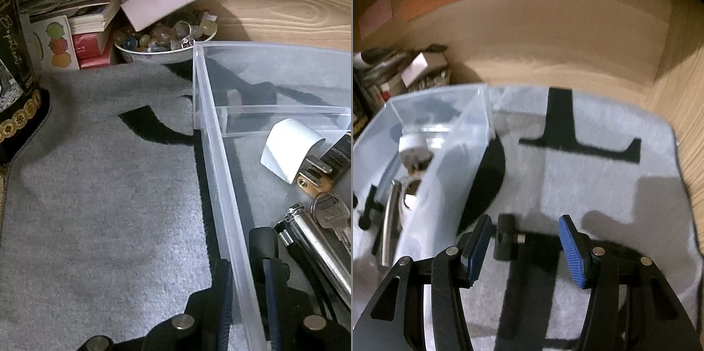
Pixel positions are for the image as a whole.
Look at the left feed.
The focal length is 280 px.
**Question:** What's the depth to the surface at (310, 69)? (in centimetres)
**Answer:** 18.1 centimetres

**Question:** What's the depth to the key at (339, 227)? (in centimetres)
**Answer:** 14.8 centimetres

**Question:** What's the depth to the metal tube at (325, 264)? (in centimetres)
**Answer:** 13.7 centimetres

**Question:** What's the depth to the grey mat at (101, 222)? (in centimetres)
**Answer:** 18.4 centimetres

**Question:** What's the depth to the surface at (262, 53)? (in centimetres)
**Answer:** 17.3 centimetres

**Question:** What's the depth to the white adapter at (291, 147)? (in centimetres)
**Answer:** 16.7 centimetres

